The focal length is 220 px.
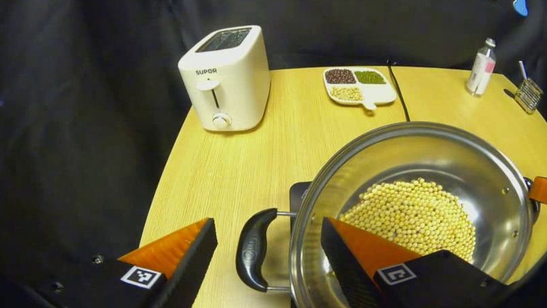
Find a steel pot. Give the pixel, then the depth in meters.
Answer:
(445, 154), 0.183 meters

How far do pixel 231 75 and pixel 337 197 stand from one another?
23.0cm

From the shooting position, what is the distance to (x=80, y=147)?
234 millimetres

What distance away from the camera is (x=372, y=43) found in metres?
0.485

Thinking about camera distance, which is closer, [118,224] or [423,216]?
[423,216]

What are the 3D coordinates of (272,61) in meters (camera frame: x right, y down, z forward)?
(-0.001, -0.293, 0.558)

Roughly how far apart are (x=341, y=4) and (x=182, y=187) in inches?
23.11

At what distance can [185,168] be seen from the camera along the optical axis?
0.350 m

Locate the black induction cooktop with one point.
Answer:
[300,197]

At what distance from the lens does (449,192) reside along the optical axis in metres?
0.182

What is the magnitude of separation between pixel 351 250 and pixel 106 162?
37.2cm

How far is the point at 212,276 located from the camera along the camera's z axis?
22.9 centimetres

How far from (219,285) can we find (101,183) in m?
0.254

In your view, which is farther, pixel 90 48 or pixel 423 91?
pixel 423 91

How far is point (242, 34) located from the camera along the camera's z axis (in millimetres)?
364

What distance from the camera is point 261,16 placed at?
442 millimetres

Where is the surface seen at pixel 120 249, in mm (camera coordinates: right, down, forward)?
(-276, 212, 295)

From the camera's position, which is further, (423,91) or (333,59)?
(333,59)

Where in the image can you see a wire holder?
[528,94]

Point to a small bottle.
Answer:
[481,67]

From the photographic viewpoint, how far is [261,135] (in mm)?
384

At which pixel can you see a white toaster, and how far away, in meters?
(227, 78), 0.289 meters

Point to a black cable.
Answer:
(400,93)
